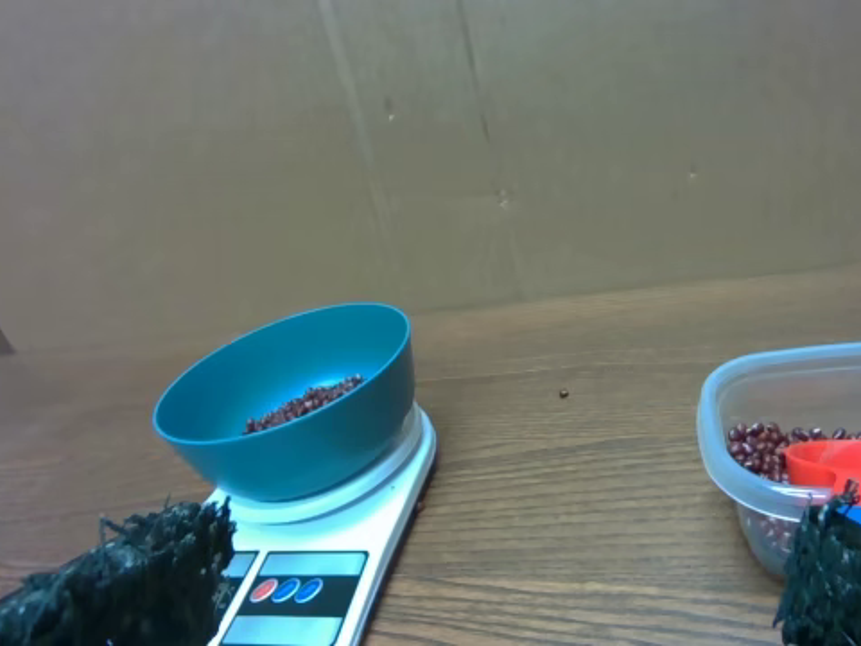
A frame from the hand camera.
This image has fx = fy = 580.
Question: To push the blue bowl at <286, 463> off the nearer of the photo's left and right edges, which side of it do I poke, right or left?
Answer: Right

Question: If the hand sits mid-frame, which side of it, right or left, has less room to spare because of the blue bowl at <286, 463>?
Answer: Left

